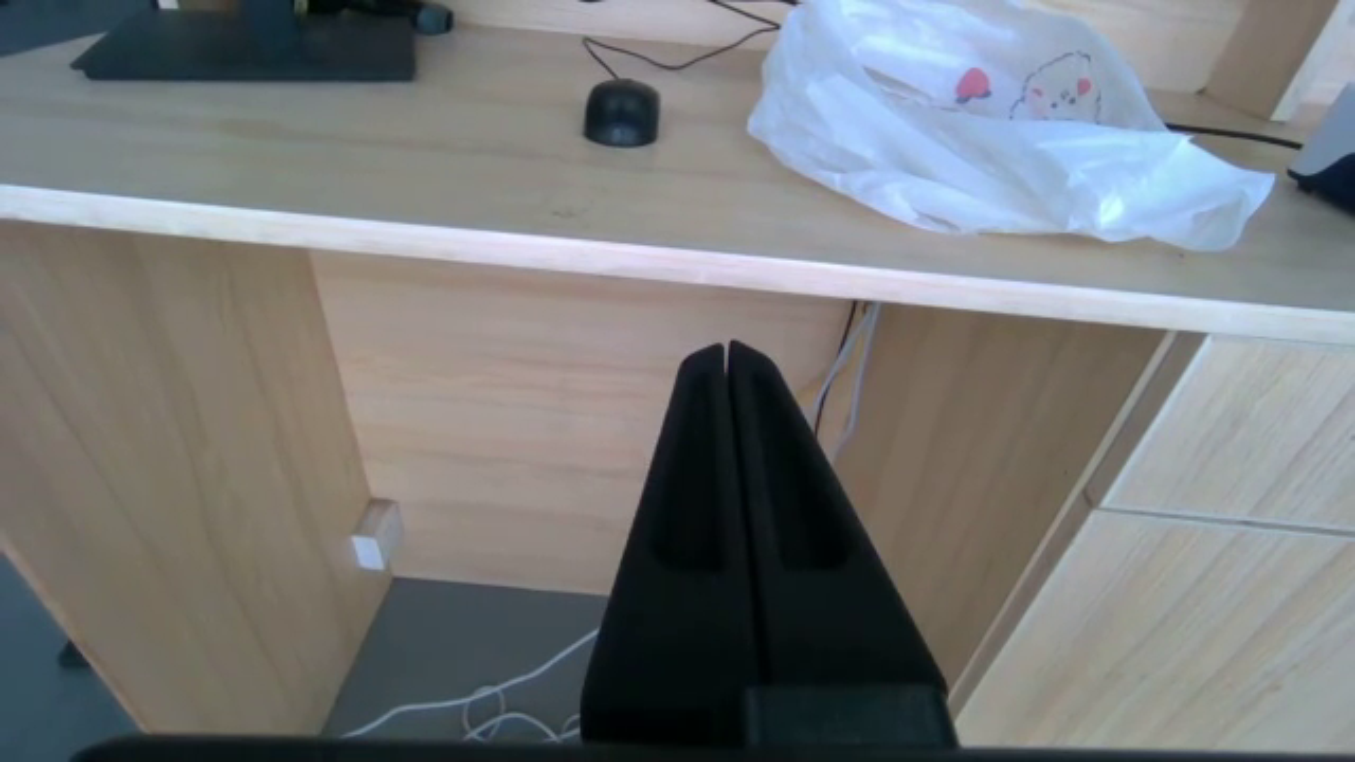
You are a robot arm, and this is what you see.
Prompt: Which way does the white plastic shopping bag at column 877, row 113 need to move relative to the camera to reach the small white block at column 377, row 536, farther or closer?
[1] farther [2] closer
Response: 1

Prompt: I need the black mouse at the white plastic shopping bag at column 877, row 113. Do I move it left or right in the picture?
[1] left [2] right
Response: 2

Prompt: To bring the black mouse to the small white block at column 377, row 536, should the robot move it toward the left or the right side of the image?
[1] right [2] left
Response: 2

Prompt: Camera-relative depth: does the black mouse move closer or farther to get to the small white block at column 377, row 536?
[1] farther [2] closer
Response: 1

